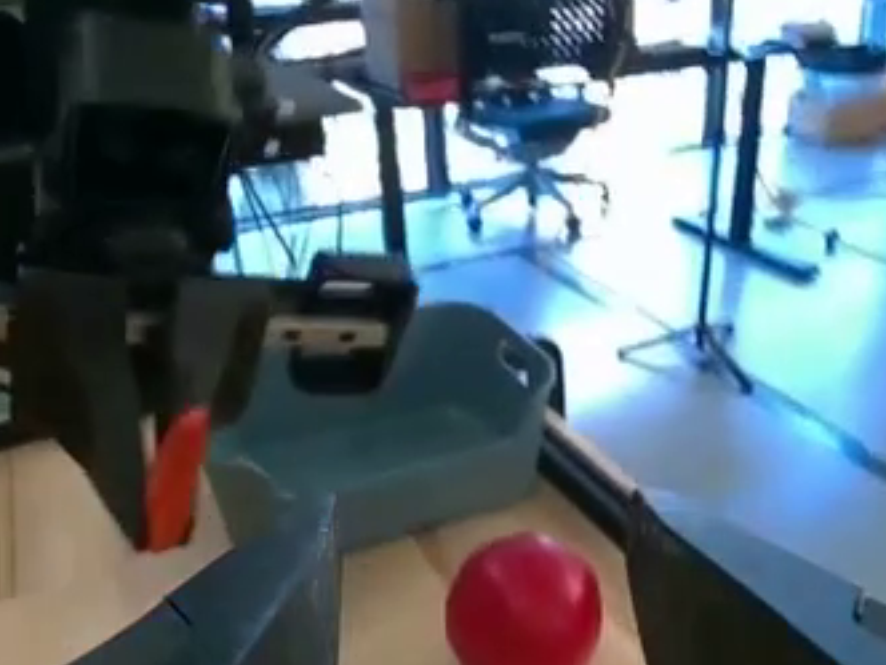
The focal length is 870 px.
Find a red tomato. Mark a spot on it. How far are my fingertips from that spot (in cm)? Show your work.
Where the fingertips would meet: pixel (502, 527), depth: about 10.9 cm
Red tomato: pixel (524, 615), depth: about 36.2 cm
Forward = object depth - fingertip depth = 36.2 - 10.9 = 25.3 cm
Right of the fingertips: about 3.4 cm
Down from the fingertips: about 8.0 cm
Distance = sqrt(forward^2 + right^2 + down^2) = sqrt(25.3^2 + 3.4^2 + 8.0^2) = 26.8 cm
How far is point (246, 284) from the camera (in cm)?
26.0
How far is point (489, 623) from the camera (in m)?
0.367
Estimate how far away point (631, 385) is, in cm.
249.9
